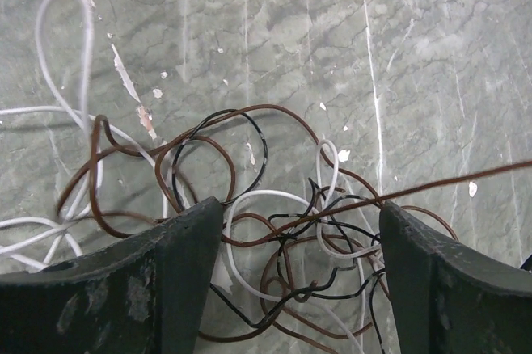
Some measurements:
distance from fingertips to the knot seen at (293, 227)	26 millimetres
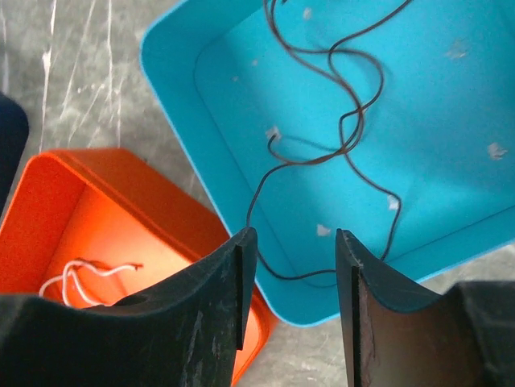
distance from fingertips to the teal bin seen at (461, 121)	128 millimetres
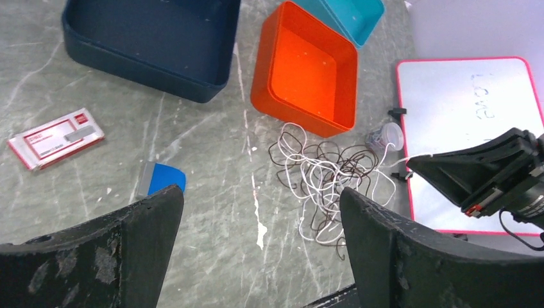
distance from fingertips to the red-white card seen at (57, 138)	258 millimetres
